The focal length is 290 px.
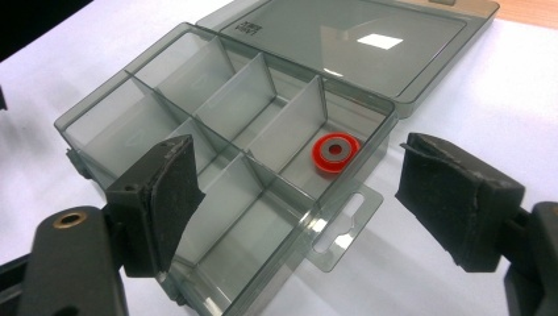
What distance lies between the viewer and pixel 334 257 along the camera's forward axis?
0.117 m

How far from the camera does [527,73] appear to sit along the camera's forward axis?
18.1 centimetres

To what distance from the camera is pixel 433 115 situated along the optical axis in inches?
7.19

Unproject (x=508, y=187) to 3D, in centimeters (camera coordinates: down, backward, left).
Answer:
(0.7, -6.6, -5.4)

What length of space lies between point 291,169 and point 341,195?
59 millimetres

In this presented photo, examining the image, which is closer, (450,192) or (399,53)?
(450,192)

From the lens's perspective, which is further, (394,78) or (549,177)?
(394,78)

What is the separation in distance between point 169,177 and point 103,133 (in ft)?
0.460

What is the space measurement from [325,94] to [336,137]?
4.2 cm

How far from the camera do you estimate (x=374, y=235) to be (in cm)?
15.2

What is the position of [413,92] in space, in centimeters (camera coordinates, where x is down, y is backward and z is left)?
(-4.4, -19.3, -9.2)

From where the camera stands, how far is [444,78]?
195 mm

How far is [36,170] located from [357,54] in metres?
0.292

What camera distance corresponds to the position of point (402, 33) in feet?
0.747

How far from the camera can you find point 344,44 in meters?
0.238

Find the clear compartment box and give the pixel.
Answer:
(199, 140)

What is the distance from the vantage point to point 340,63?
8.89 inches

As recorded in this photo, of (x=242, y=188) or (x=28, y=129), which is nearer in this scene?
(x=242, y=188)
